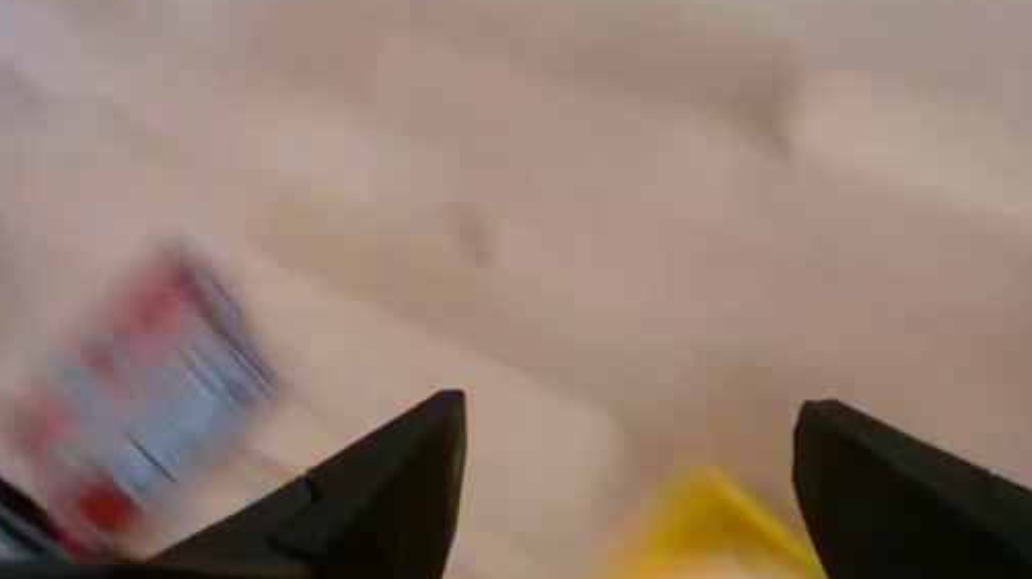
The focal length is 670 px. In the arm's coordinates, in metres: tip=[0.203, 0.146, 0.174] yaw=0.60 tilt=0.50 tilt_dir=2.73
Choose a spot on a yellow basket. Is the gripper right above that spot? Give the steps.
Yellow basket: pixel (705, 522)
Where the gripper would land: (718, 369)
Error right in the image ≈ -0.006 m
Error up in the image ≈ -0.067 m
Image right, in the arm's axes = (cos(yaw), sin(yaw)) = (cos(0.60), sin(0.60)) = (0.825, 0.565)
Image up, in the arm's axes = (-sin(yaw), cos(yaw)) = (-0.565, 0.825)
Move = error right × image right + error up × image up = -0.006 × (0.825, 0.565) + (-0.067) × (-0.565, 0.825) = (0.033, -0.059) m
Goal = tip + move = (0.203, 0.146) + (0.033, -0.059) = (0.236, 0.087) m
Length of the move = √(0.033² + (-0.059)²) = 0.068 m
Lined up (within 0.02 m)? 0.068 ≥ 0.02, so no
